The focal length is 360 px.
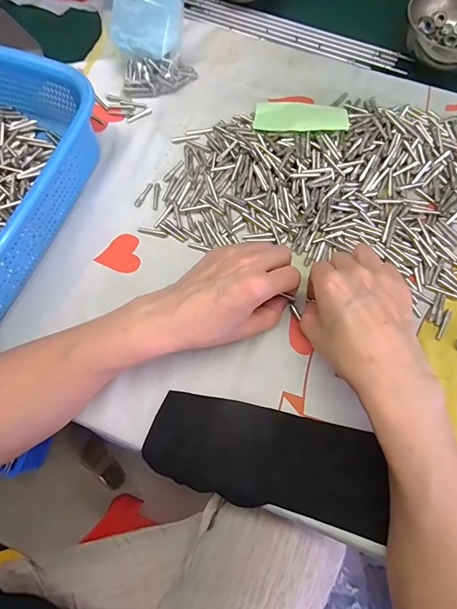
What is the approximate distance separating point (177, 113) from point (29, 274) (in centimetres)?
22.7

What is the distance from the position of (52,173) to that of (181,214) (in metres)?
0.112

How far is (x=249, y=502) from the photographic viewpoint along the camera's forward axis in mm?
272

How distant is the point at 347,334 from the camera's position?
23.3 cm

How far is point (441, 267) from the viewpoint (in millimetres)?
310

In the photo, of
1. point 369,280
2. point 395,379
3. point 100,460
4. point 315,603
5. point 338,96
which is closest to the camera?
point 395,379

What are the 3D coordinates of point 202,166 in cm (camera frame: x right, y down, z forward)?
(-2.6, -14.2, 36.7)

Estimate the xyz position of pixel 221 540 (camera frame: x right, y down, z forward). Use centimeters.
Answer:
(-0.6, 23.9, 38.3)

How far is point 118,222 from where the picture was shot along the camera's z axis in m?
0.352

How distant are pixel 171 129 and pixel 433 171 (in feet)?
0.897

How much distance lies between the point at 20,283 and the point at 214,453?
0.741 feet

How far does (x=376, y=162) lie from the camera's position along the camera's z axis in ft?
1.127

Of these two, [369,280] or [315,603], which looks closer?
[369,280]

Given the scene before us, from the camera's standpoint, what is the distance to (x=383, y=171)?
0.343 meters

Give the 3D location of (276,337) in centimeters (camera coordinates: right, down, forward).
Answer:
(4.1, 2.7, 30.7)

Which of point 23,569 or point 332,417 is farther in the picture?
point 23,569

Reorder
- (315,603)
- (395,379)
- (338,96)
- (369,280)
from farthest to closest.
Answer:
(338,96) > (315,603) > (369,280) > (395,379)

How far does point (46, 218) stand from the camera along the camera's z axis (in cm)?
32.8

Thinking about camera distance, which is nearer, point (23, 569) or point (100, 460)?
point (23, 569)

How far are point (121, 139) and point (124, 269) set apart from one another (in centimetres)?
15.3

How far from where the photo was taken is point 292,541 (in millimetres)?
352

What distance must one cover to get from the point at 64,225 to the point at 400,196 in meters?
0.329

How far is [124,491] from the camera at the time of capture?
972mm
